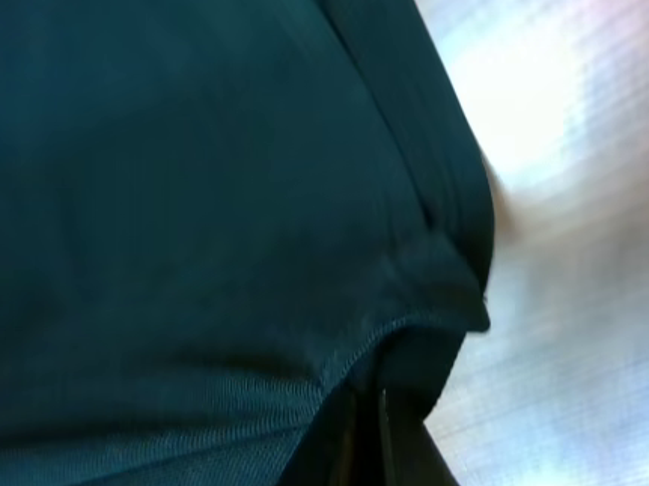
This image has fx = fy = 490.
**Question:** What depth would a depth sensor at the camera report for point column 634, row 261? Round it. Reply in plain English.
**Answer:** I'd estimate 0.20 m.

**Question:** Give me the depth of point column 551, row 468. Round it. Reply in plain English.
**Answer:** The depth is 0.23 m.

**Question:** Determine the distance from point column 435, row 45 to point column 551, row 468. Round it. Reply in plain English.
**Answer:** Around 0.21 m.

**Question:** distance camera point column 435, row 45
Round it. Reply in plain English.
**Answer:** It's roughly 0.22 m from the lens.

**Question:** What distance is point column 505, row 78 from the camera at? Round it. Reply in plain English.
**Answer:** It's 0.21 m away.

**Question:** I want to know how far point column 478, row 394 is from the camera. Round it. Reply in plain English.
**Answer:** The camera is 0.24 m from point column 478, row 394.

**Question:** How far away from the viewer does point column 133, row 482 sit? Round it. Reply in plain English.
**Answer:** 0.23 m from the camera.

**Question:** Does point column 580, row 363 fall at a range of less than 0.29 m from the camera?
**Answer:** Yes.

